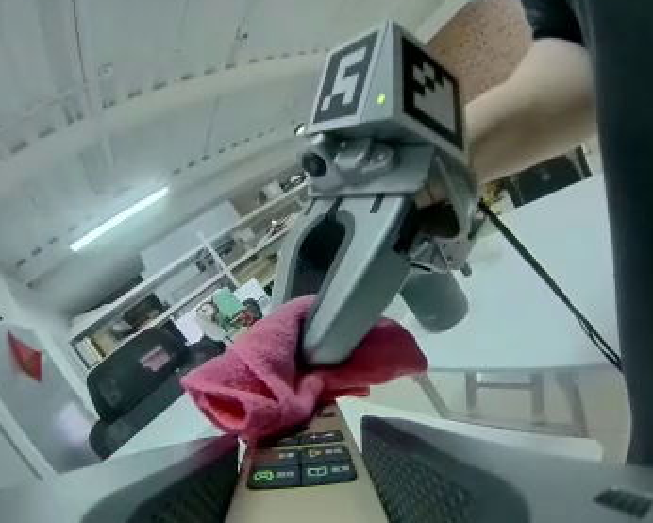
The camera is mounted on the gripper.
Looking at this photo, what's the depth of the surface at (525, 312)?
53.3 centimetres
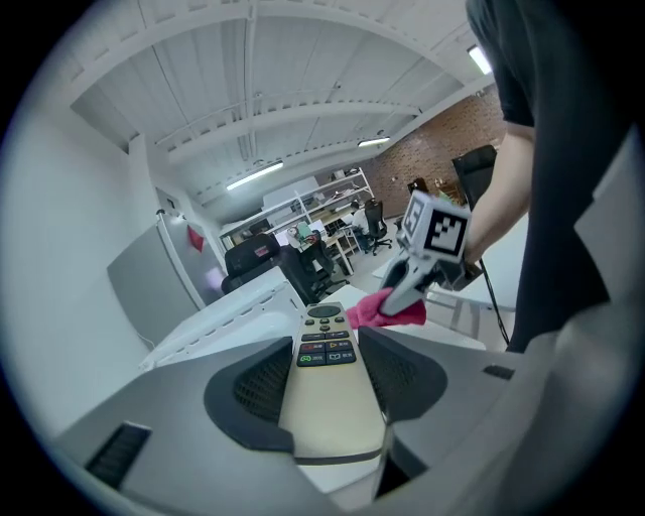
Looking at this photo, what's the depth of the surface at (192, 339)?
22.8 centimetres
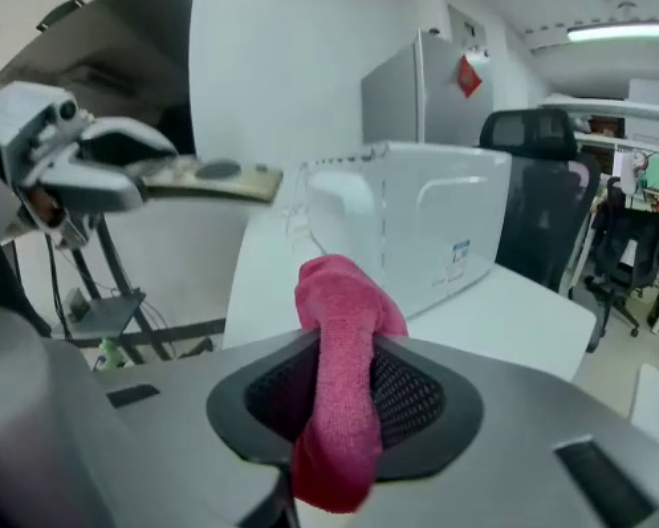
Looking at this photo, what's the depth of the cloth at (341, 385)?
8.8 centimetres
